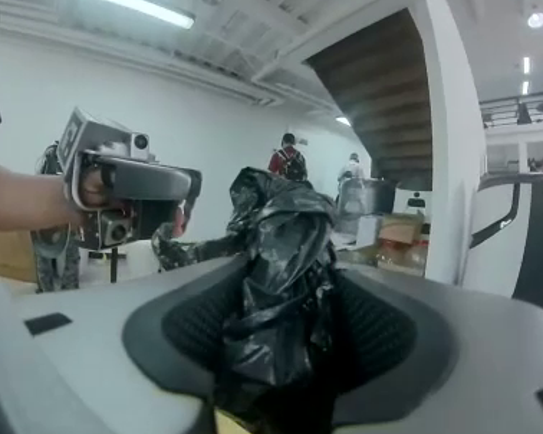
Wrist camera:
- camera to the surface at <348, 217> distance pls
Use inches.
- Estimated at 97.6 in.
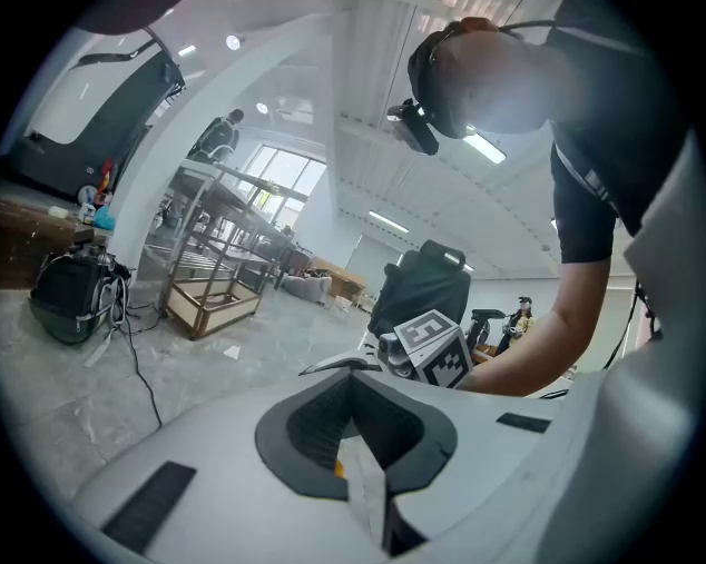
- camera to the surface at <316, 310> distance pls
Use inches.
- Estimated at 97.7 in.
